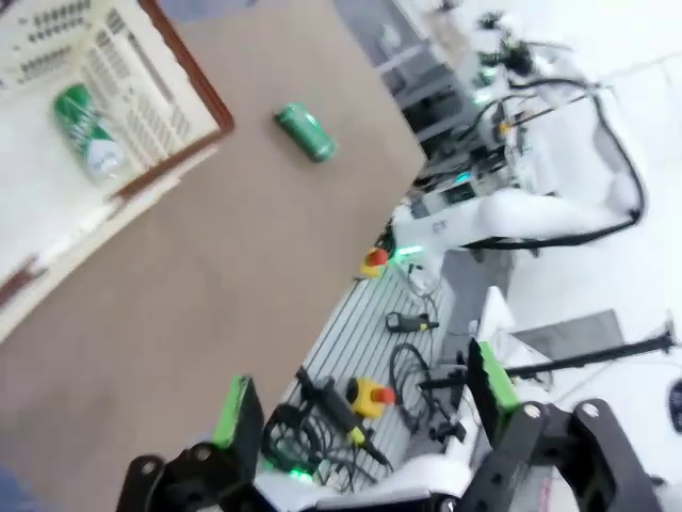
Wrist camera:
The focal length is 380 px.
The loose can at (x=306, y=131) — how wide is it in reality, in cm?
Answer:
5.7
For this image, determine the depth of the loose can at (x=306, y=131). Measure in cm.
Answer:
68.8
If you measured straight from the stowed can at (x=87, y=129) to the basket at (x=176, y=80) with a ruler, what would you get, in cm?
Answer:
15.3
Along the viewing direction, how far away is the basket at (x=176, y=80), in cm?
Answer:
33.0
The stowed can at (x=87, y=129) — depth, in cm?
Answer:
37.4
